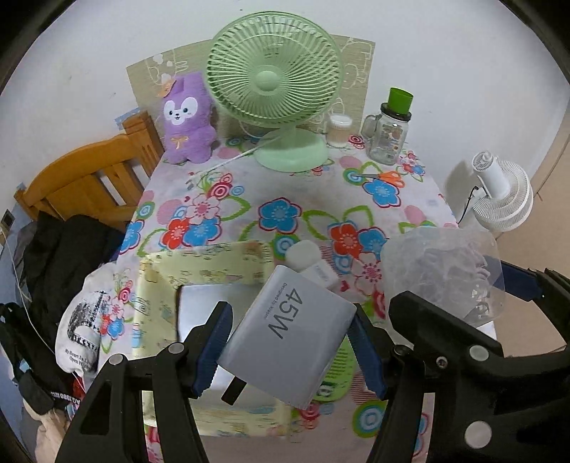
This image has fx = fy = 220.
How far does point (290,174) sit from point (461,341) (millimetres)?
434
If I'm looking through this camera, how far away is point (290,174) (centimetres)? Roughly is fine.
44
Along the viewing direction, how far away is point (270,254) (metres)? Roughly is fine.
0.23
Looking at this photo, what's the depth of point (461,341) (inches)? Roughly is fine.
2
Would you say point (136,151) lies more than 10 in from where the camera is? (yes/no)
yes
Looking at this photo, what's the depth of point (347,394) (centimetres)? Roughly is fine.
23
